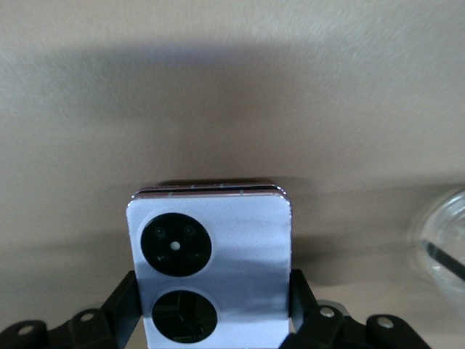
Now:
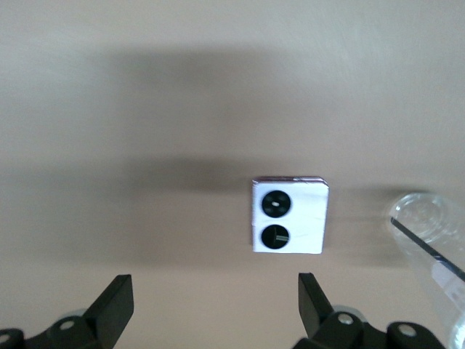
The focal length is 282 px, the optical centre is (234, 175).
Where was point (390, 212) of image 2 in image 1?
[424, 233]
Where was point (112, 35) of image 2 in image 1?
out of view
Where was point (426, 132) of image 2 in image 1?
out of view
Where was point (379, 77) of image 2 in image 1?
out of view
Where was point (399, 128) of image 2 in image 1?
[425, 41]
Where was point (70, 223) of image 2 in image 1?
out of view
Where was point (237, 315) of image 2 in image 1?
out of view
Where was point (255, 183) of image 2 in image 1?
[128, 202]
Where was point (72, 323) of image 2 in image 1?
on the gripper
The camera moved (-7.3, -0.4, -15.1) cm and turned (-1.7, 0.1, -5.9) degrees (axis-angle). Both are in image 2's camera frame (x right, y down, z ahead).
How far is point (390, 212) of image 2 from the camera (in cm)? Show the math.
Match in image 1: (424, 233)
Lens distortion: small
With the camera's turn undone = (424, 233) rotated by (1.7, -0.1, 5.9) degrees = (416, 243)
Disparity in y = 243 - 212 = 31 px
Pixels from centre = 243 - 175 = 68 px
Depth = (focal length · move down - pixels from centre · move ahead) / disparity = (282 · (-0.4) - 68 · (-15.1)) / 31 = (-112.8 - (-1026.8)) / 31 = 914 / 31 = 29.5 cm
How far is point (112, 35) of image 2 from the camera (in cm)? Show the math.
Match in image 1: out of view, so can't triangulate
Depth by eye ≈ 25.2 cm
